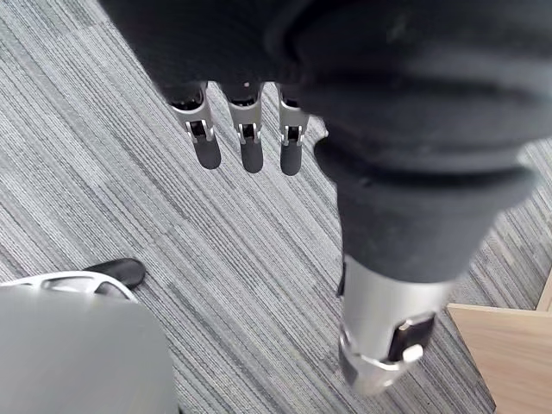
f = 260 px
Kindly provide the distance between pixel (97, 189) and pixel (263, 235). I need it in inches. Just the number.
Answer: 13.7
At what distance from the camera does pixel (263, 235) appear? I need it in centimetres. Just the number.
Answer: 62.1
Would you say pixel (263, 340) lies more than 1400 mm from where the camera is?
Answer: Nope.
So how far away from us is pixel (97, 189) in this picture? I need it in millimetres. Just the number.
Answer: 507
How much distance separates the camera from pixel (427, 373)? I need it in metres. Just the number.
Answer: 0.740
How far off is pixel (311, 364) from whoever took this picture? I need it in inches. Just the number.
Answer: 24.1
